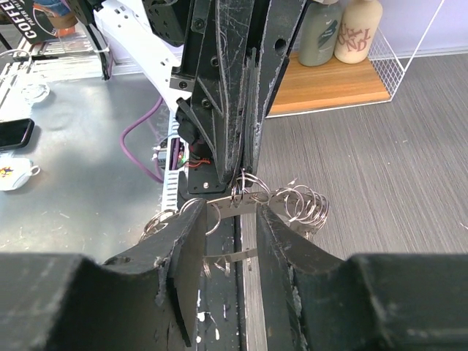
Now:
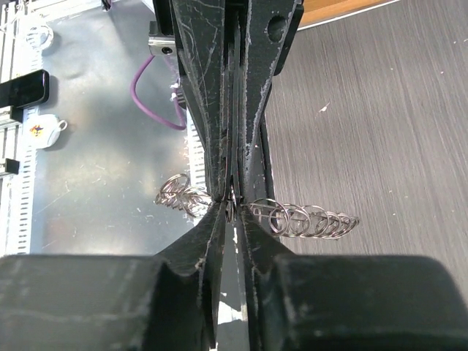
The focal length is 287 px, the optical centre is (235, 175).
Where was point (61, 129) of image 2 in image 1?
[32, 173]
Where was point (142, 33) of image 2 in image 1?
[134, 101]
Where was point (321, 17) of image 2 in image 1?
[291, 109]
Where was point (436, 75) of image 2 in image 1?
[384, 165]
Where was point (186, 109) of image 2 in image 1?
[164, 169]
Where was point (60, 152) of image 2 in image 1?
[23, 197]
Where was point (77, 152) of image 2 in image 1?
[43, 198]
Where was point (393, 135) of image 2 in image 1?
[353, 210]
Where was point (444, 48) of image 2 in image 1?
[389, 145]
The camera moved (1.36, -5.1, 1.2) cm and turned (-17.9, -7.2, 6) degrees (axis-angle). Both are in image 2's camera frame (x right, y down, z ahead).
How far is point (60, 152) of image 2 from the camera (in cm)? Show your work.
Same point in image 1: (23, 197)
Lens distortion: small
With the camera's turn undone = (23, 197) rotated by (17.9, 7.2, -6) degrees = (71, 127)
Shift in y = 127 - 152 = -25 px
Pixels from centre = 127 - 175 = -48 px
Depth = (focal length * move down - pixels from centre * move ahead) / shift = (287 * (-5.1) - (-48) * 1.2) / (-25) = (-1463.7 - (-57.6)) / (-25) = -1406.1 / (-25) = 56.2 cm
